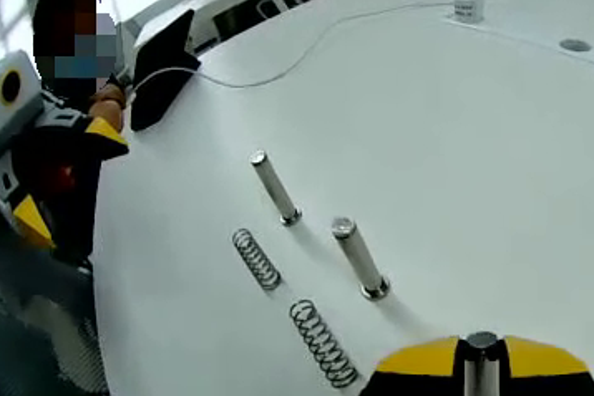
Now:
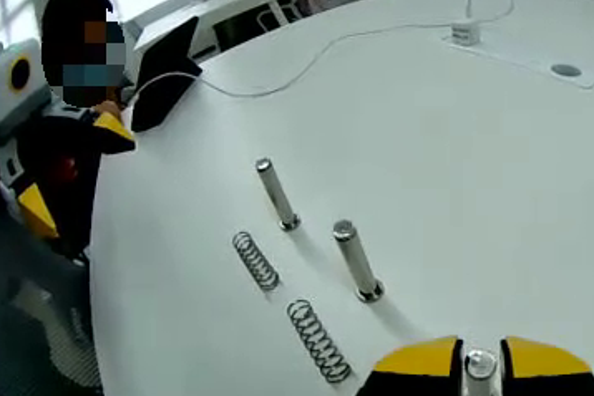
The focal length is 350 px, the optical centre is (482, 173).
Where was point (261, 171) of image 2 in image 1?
[256, 165]
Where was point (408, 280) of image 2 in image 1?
[415, 275]
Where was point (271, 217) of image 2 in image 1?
[271, 213]
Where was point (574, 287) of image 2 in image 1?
[589, 278]
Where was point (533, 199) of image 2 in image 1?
[544, 183]
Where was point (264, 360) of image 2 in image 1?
[268, 363]
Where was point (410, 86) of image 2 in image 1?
[412, 68]
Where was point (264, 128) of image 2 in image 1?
[263, 118]
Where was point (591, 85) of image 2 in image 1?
out of view
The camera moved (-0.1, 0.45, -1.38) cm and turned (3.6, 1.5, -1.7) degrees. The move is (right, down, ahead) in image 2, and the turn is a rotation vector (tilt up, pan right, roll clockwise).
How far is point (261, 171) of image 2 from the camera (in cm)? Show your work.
In image 1: (256, 165)
Lens distortion: too large to triangulate
Estimated depth ≈ 19.4 cm
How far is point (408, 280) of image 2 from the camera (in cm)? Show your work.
In image 1: (415, 275)
Lens distortion: too large to triangulate
Estimated depth ≈ 20.1 cm
